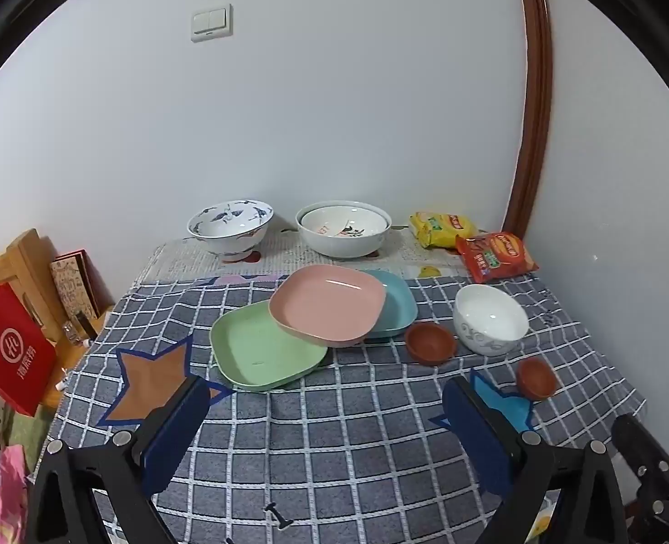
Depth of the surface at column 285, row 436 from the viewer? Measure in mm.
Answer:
258
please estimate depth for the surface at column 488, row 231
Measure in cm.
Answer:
76.0
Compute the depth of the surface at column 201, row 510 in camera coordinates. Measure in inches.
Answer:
6.9
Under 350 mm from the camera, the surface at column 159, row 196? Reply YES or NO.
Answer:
NO
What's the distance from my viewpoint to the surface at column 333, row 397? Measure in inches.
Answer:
11.9
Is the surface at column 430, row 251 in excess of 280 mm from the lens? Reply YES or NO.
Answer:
YES
